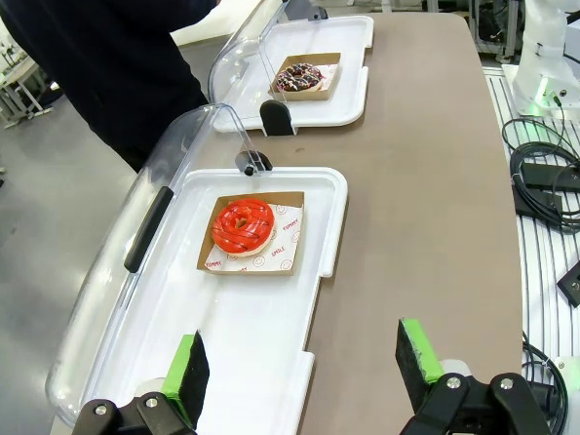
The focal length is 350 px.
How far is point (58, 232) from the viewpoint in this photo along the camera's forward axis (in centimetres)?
214.4

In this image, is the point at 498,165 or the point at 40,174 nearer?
the point at 498,165

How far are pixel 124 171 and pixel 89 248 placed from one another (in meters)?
0.63

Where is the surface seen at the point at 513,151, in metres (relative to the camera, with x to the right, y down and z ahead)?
(0.494, -0.149, 0.666)

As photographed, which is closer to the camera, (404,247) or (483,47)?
(404,247)

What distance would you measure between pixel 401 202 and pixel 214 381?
14.07 inches

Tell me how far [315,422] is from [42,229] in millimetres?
2670

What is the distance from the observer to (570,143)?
0.64m

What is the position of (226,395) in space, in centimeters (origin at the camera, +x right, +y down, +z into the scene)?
(-7.8, 21.8, 39.2)

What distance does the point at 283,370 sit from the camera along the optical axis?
395mm

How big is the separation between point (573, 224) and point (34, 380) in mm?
2418

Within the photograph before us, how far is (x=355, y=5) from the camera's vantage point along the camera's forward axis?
9.275 feet

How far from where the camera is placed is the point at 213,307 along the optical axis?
0.47m

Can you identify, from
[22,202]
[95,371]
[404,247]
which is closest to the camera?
[95,371]

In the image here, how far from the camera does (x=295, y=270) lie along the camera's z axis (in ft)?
1.54

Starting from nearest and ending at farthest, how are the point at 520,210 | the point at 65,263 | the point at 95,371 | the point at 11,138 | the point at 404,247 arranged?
the point at 95,371, the point at 404,247, the point at 520,210, the point at 65,263, the point at 11,138

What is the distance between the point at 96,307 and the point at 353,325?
29.4 centimetres

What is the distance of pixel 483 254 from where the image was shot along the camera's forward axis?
16.61 inches

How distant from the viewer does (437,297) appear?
16.02 inches

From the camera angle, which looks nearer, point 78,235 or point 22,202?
point 78,235

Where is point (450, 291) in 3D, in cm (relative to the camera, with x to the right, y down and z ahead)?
(20.3, 9.2, 40.7)

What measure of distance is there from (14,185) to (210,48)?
298.7 centimetres

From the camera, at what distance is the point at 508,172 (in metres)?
0.48
